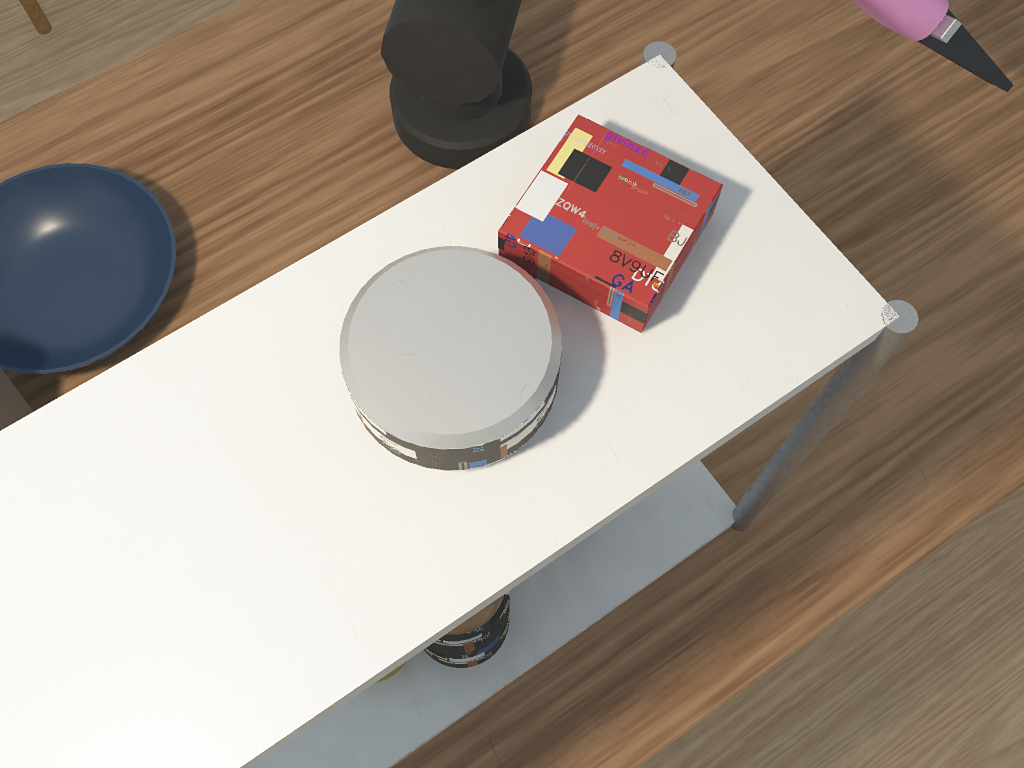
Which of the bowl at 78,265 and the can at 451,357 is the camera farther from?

the bowl

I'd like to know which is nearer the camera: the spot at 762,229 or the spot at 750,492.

the spot at 762,229

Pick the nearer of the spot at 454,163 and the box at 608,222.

the box at 608,222

